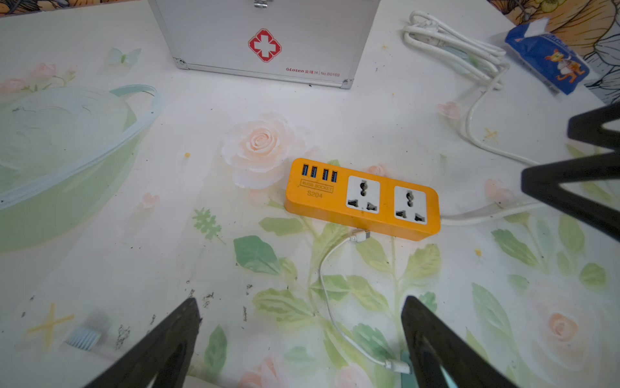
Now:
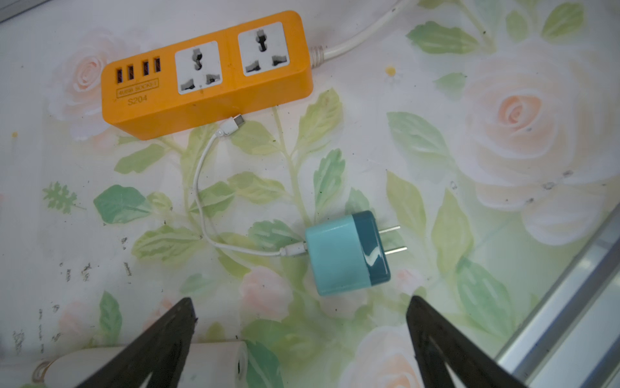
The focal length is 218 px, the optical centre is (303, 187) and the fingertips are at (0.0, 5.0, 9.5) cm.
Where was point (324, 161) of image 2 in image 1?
[422, 297]
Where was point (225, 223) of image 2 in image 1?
[336, 312]
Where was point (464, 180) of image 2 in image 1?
[521, 364]
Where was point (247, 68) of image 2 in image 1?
[397, 212]
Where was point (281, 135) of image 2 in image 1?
[393, 261]
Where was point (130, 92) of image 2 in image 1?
[311, 186]
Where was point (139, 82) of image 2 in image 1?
[318, 182]
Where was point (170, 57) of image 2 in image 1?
[345, 176]
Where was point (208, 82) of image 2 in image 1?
[368, 208]
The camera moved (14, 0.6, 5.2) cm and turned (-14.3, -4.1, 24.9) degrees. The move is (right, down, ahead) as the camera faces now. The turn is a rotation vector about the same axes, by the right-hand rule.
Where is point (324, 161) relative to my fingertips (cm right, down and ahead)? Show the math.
Match in image 1: (422, 297)
Lens distortion: small
Corrected for the turn = (422, 297) rotated by (14.3, 4.1, -24.9) degrees = (459, 180)
Shift in x = 459 - 324 = 135 px
Pixels from centre = 459 - 303 = 156 px
Depth = (focal length * move right - pixels from centre * move ahead) / shift = (218 * 14 - 156 * 5.2) / 135 = (3052 - 811.2) / 135 = 2240.8 / 135 = 16.6 cm
Right of the camera = (x - centre x) * depth / focal length = (324 - 303) * 16.6 / 218 = 1.6 cm
Down from the camera = (y - centre y) * depth / focal length = (161 - 187) * 16.6 / 218 = -2.0 cm
From the fingertips = (right, down, depth) - fingertips = (1.6, -2.0, 16.6) - (0.0, 5.0, 9.5) = (1.6, -7.0, 7.1) cm
Between the fingers? no
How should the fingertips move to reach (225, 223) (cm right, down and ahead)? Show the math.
Match in image 1: (336, 312)
Lens distortion: small
Corrected for the turn = (336, 312) rotated by (14.3, 4.1, -24.9) degrees = (383, 225)
Shift in x = 383 - 225 = 158 px
Pixels from centre = 383 - 303 = 80 px
Depth = (focal length * move right - pixels from centre * move ahead) / shift = (218 * 14 - 80 * 5.2) / 158 = (3052 - 416) / 158 = 2636 / 158 = 16.7 cm
Right of the camera ≈ -6.0 cm
Down from the camera ≈ 2.6 cm
From the fingertips = (right, down, depth) - fingertips = (-6.0, 2.6, 16.7) - (0.0, 5.0, 9.5) = (-6.0, -2.4, 7.2) cm
Between the fingers? no
